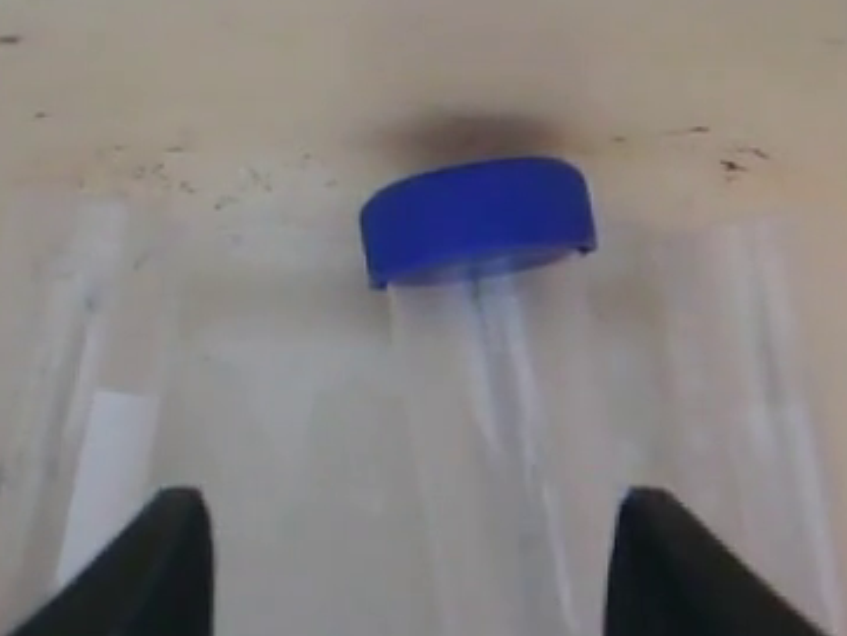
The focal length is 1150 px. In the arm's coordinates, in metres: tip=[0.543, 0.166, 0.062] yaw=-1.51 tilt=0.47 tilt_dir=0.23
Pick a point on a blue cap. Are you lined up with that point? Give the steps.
Blue cap: at (472, 219)
Going straight down, the gripper lands at: (444, 502)
Error right in the image ≈ 0.005 m
Error up in the image ≈ 0.044 m
Image right, in the arm's axes = (cos(yaw), sin(yaw)) = (cos(-1.51), sin(-1.51)) = (0.061, -0.998)
Image up, in the arm's axes = (-sin(yaw), cos(yaw)) = (0.998, 0.061)
Move = error right · image right + error up · image up = 0.005 · (0.061, -0.998) + 0.044 · (0.998, 0.061) = (0.044, -0.002) m
Goal = tip + move = (0.543, 0.166) + (0.044, -0.002) = (0.587, 0.164) m
Length of the move = √(0.044² + (-0.002)²) = 0.044 m
Lined up (within 0.02 m)? 0.044 ≥ 0.02, so no
